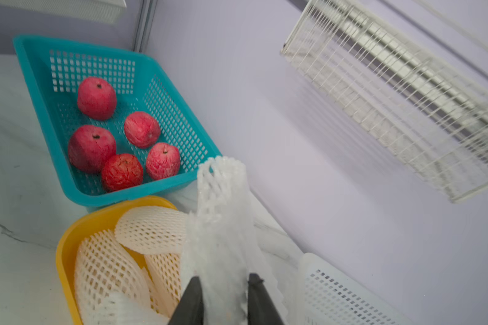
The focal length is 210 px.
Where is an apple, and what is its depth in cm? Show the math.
Location: (96, 93)
Edge pixels: (90, 117), (103, 79)
Size in the image = √((103 − 90)² + (117 − 79)²) = 40 px
Physical size ≈ 7.8 cm
Depth = focal length × physical size ÷ size in the image = 210 × 7.8 ÷ 40 = 41.0 cm
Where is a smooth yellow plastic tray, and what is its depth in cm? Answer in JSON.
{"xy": [100, 220], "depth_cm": 28.8}
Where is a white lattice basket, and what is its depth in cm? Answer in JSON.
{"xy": [401, 83], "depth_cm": 33.0}
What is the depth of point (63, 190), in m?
0.242
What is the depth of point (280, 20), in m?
0.432
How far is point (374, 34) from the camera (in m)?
0.304
